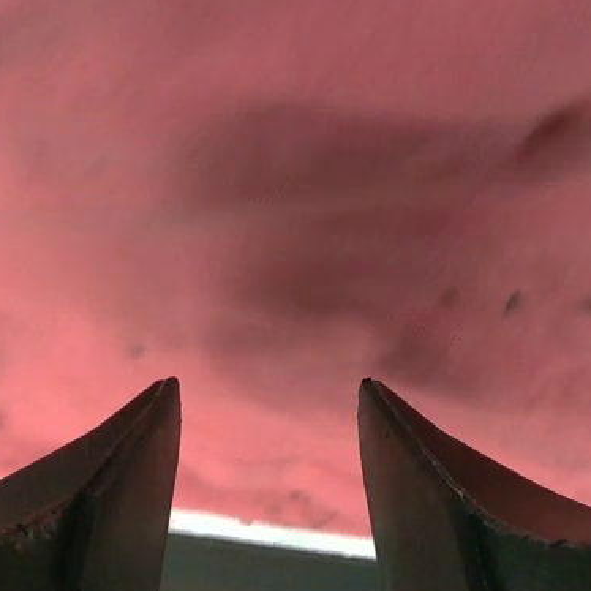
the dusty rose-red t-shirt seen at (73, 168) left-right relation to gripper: left
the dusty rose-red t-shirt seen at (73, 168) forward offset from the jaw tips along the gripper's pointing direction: 26 mm
